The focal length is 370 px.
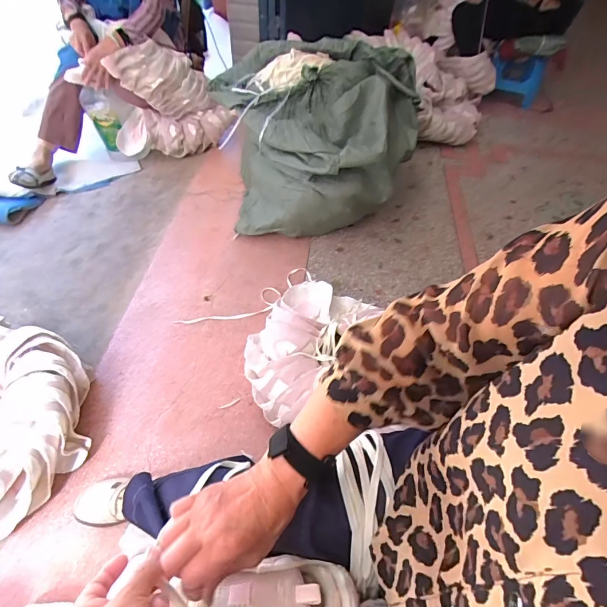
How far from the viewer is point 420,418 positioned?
0.316m

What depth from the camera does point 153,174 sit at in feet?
5.126

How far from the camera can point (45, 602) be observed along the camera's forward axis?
2.218ft

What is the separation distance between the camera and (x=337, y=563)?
387 millimetres

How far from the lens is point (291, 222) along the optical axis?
1238 mm

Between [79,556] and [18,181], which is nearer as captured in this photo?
[79,556]

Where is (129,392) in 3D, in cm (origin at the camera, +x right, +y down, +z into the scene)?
(-44.6, 22.8, 93.4)

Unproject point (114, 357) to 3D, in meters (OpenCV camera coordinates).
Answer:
(-0.510, 0.146, 0.987)

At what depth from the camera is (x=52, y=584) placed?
0.692m

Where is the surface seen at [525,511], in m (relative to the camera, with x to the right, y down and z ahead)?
(0.118, 0.110, 0.194)

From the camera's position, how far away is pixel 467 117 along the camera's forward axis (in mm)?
1806

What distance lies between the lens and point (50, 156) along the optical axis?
4.707 feet

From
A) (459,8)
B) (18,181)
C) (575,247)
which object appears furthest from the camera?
(459,8)

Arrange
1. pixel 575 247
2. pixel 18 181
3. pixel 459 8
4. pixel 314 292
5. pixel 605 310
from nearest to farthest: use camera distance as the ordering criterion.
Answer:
1. pixel 605 310
2. pixel 575 247
3. pixel 314 292
4. pixel 18 181
5. pixel 459 8

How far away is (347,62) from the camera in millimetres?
1142

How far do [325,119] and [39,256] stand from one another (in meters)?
1.051

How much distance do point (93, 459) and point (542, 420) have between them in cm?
91.9

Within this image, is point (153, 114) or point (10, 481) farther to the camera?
point (153, 114)

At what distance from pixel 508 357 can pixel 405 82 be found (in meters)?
1.218

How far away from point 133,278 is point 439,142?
1.539 meters

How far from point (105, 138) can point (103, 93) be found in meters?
0.189

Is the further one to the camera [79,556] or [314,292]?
[314,292]

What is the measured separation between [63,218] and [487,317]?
154.6 centimetres
